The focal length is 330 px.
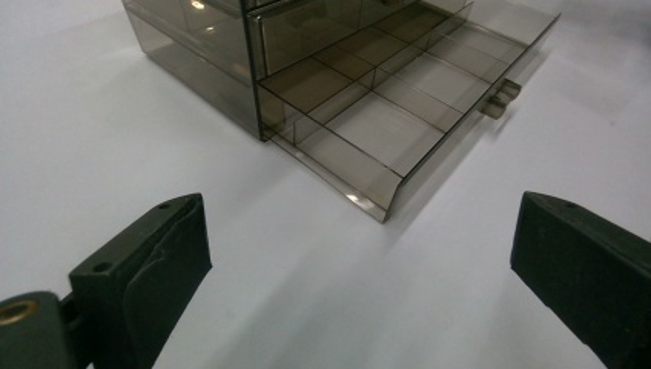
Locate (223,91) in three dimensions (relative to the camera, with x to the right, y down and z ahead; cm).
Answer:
(-5.7, -5.1, 18.4)

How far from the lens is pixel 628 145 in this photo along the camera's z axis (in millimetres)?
209

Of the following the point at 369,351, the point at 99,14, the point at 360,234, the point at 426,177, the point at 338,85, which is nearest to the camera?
the point at 369,351

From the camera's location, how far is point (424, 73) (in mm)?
243

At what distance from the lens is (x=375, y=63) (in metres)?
0.243

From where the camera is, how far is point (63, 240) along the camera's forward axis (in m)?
0.146

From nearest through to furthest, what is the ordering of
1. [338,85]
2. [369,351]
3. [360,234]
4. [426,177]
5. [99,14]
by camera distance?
[369,351] < [360,234] < [426,177] < [338,85] < [99,14]

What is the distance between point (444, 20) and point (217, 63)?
19.9 cm

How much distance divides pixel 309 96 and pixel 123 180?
117mm

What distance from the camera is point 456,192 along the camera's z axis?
0.177 meters

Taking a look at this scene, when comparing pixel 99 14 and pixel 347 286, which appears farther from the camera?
pixel 99 14

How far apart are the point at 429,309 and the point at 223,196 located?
4.28 inches

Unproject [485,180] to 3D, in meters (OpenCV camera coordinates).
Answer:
(0.088, -0.002, 0.183)

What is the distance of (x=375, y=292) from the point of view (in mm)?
141

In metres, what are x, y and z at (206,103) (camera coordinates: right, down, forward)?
(-0.075, -0.051, 0.208)

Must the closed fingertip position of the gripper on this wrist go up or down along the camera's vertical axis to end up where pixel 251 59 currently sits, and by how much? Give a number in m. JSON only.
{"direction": "up", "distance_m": 0.064}

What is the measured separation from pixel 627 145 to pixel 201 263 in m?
0.258

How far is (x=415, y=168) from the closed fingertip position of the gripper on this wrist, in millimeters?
44

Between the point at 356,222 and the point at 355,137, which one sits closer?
the point at 356,222

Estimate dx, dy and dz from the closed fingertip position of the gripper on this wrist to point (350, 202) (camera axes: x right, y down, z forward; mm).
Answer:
(3, 1, 56)

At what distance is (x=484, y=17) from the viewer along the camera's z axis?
11.96 inches

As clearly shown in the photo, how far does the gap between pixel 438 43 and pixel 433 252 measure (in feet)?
0.631

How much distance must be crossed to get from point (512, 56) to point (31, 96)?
0.341 metres

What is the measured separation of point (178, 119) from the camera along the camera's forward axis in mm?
198

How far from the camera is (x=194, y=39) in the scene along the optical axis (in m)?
0.173

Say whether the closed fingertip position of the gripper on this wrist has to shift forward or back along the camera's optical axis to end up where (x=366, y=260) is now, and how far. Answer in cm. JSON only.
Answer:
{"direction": "forward", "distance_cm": 3.7}

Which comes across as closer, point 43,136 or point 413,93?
point 43,136
